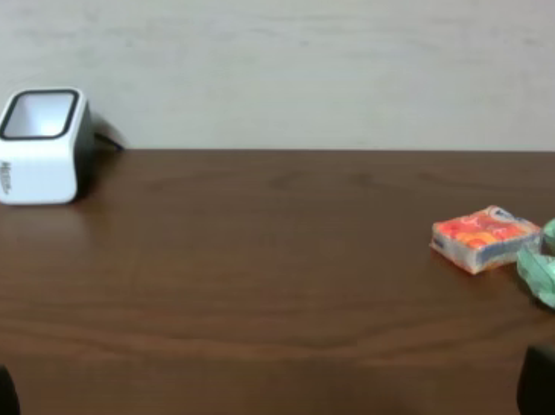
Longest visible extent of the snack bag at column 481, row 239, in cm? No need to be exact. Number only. 8
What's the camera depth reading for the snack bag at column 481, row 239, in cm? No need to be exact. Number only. 39
